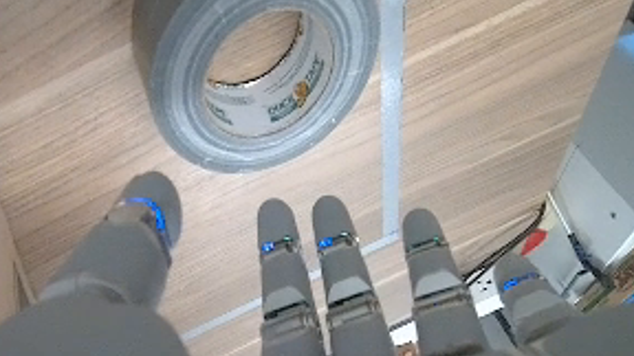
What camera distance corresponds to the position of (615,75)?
186.9 cm

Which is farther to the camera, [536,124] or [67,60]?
[536,124]

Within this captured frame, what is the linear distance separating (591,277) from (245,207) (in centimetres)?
179.6

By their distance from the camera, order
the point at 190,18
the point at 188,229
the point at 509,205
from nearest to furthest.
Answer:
the point at 190,18, the point at 188,229, the point at 509,205

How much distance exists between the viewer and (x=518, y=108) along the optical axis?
1.688 ft

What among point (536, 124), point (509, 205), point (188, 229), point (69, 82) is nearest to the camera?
point (69, 82)

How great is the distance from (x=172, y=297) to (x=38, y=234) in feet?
0.54

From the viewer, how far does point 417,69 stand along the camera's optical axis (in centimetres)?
41.5

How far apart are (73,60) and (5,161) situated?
8.4 centimetres

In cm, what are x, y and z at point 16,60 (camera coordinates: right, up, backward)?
(-17.0, 6.1, -26.8)

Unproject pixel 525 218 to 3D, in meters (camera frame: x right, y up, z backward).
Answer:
(0.276, -0.057, -0.706)

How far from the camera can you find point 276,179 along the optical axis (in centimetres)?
43.3

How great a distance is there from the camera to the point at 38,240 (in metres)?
0.36

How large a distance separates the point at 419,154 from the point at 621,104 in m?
1.58

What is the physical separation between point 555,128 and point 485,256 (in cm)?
23.7

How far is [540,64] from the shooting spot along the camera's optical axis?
0.48 meters

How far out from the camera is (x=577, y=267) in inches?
74.38

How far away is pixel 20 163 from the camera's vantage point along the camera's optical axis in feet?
1.01

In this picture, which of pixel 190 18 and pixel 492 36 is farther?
pixel 492 36

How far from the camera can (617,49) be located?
6.373 ft

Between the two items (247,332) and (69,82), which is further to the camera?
(247,332)

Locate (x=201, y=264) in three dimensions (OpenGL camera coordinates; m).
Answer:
(-0.117, -0.080, -0.471)

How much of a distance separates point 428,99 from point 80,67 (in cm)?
28.3
